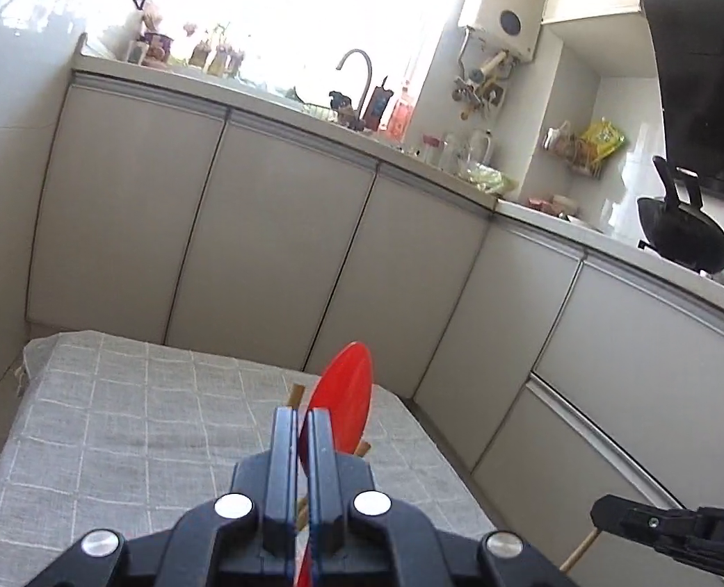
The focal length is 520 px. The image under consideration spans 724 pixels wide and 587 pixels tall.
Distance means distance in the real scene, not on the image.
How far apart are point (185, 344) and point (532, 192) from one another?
3.710ft

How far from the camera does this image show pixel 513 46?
4.135 ft

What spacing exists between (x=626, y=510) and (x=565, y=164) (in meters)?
1.397

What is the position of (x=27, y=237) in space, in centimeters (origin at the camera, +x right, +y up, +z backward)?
(-67.3, 12.5, -68.6)

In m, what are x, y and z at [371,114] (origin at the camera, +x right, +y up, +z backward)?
(0.043, 0.558, -1.276)

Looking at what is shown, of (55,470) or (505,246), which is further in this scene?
(505,246)

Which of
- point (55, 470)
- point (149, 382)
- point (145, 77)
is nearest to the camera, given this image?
point (55, 470)

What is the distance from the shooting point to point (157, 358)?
0.554 m

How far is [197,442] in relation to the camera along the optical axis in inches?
17.04

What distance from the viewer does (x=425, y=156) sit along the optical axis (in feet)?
4.601

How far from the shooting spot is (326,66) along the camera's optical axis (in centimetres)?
125.3

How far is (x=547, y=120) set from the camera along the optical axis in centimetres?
124.9

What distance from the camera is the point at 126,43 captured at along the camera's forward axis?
0.906 m

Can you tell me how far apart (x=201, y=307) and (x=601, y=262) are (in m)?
0.904

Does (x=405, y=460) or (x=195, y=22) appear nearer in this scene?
(x=405, y=460)

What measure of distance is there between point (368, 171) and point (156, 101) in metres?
0.513

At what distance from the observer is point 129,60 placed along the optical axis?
91.0 centimetres
